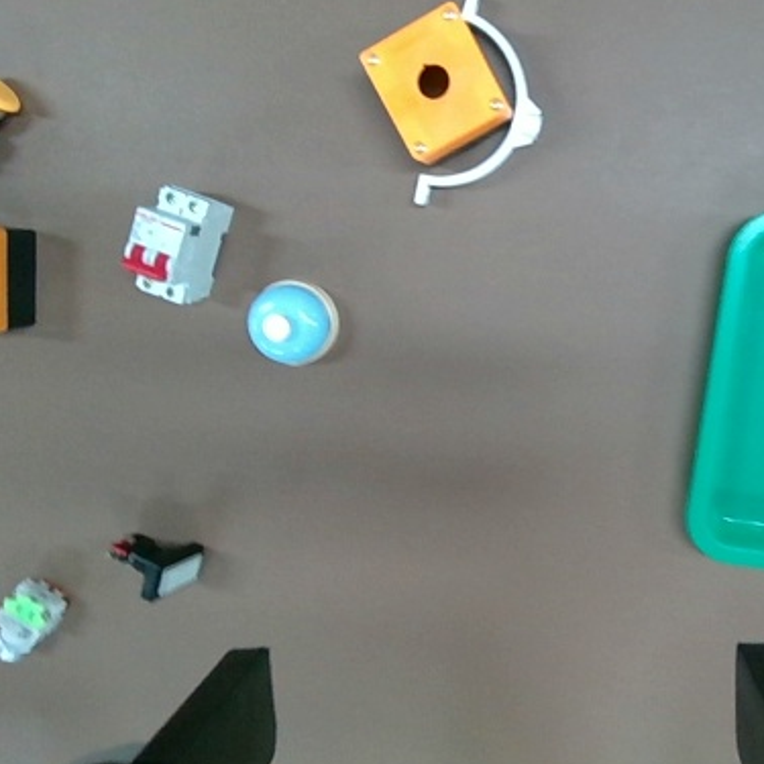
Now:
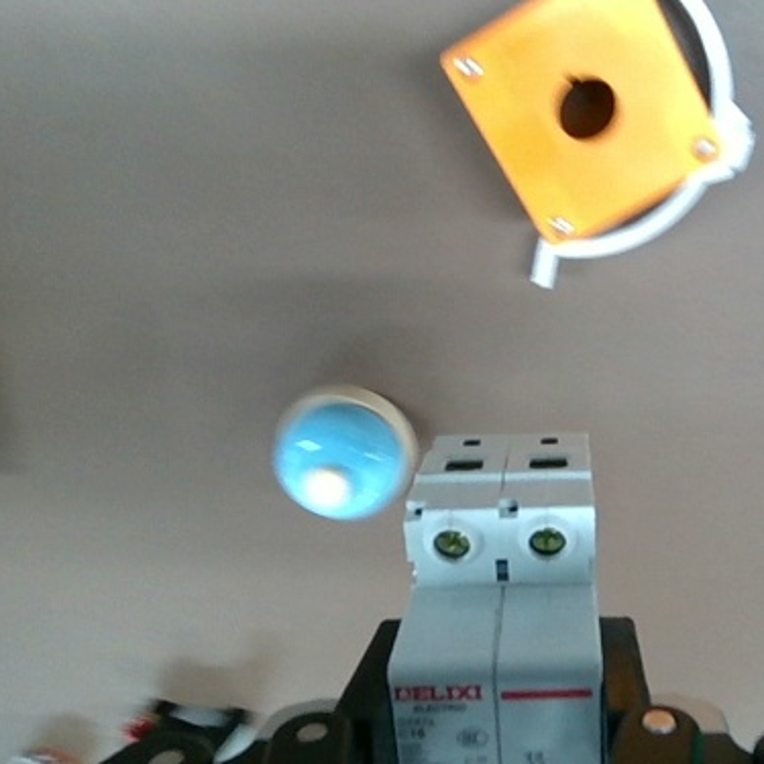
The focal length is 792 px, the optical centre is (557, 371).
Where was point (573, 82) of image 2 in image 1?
[426, 67]
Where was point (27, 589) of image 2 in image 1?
[62, 434]
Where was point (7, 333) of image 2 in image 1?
[89, 238]
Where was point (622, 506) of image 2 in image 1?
[474, 366]
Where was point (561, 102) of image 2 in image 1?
[419, 77]
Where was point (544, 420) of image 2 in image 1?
[424, 305]
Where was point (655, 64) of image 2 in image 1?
[468, 59]
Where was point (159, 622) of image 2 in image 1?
[150, 463]
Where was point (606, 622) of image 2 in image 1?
on the gripper
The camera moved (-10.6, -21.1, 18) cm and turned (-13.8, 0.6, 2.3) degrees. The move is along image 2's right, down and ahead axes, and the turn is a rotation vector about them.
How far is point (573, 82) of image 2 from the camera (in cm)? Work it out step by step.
In image 1: (426, 67)
Lens distortion: small
Without the rotation = (426, 67) rotated by (13.8, -0.6, -2.3) degrees = (381, -173)
Parallax in y = -173 - 82 = -255 px
Pixels from centre = -173 - 371 = -544 px
Depth = (focal length * move down - pixels from centre * move ahead) / parallax = (792 * (-21.1) - (-544) * 18) / (-255) = (-16711.2 - (-9792)) / (-255) = -6919.2 / (-255) = 27.1 cm
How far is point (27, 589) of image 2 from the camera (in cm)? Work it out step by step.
In image 1: (62, 434)
Lens distortion: small
Without the rotation = (62, 434) rotated by (13.8, -0.6, -2.3) degrees = (46, 262)
Parallax in y = 262 - 589 = -327 px
Pixels from centre = 262 - 371 = -109 px
Depth = (focal length * move down - pixels from centre * move ahead) / parallax = (792 * (-21.1) - (-109) * 18) / (-327) = (-16711.2 - (-1962)) / (-327) = -14749.2 / (-327) = 45.1 cm
